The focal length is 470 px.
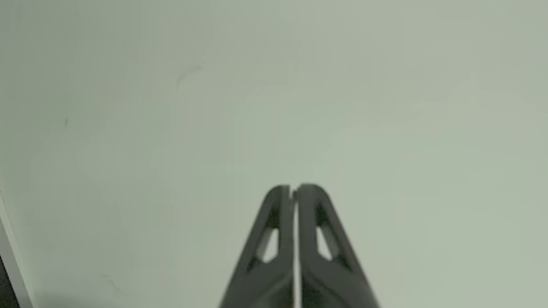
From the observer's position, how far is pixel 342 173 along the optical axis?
662mm

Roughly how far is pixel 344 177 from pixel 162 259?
32.1 centimetres

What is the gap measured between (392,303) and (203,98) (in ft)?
1.508

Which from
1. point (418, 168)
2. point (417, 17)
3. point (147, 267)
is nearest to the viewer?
point (417, 17)

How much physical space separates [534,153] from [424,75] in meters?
0.199

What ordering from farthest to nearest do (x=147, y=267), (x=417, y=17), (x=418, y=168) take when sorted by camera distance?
1. (x=147, y=267)
2. (x=418, y=168)
3. (x=417, y=17)

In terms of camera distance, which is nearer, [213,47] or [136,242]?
[213,47]

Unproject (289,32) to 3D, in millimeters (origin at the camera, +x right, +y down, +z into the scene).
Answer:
(20, -148, 575)

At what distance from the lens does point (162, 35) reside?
58.2 cm

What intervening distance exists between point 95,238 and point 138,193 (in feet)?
0.387

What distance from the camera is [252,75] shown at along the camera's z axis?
602 mm

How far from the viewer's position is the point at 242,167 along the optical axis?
66.6 centimetres

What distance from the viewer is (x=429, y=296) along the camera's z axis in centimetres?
76.5

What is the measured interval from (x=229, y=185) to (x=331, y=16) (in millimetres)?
275

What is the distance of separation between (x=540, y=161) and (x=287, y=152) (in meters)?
0.353

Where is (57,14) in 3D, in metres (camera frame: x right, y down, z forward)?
(-0.264, -0.171, 0.576)

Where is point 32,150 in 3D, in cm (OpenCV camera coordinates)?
(-34.2, -0.5, 66.7)

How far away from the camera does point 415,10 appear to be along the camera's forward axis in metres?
0.555

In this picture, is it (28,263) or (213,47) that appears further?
(28,263)

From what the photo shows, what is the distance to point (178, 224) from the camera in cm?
71.6

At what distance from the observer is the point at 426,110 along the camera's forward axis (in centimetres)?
61.4

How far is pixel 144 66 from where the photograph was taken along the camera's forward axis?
23.71 inches

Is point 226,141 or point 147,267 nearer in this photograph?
point 226,141
